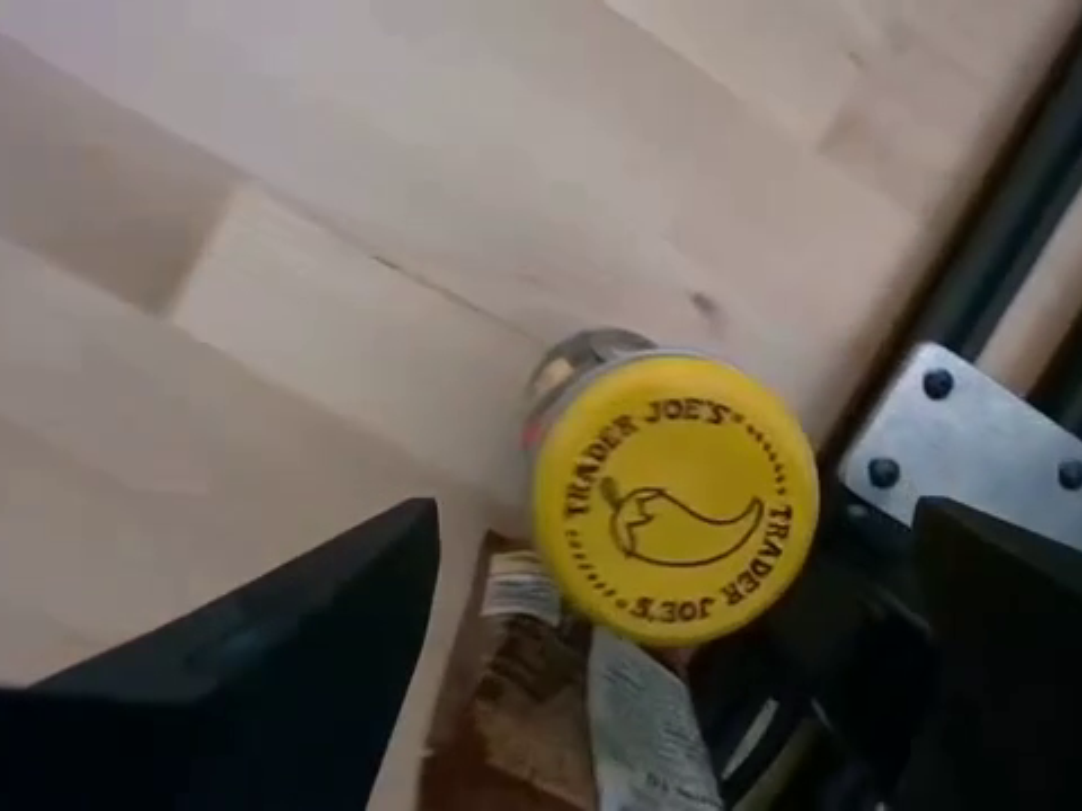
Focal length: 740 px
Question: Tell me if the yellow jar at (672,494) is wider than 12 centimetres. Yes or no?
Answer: no

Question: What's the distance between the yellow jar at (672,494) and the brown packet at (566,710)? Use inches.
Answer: 2.4 inches

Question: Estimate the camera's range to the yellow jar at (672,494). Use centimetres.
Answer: 12.4 centimetres

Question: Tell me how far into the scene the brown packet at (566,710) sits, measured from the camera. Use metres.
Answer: 0.154 metres

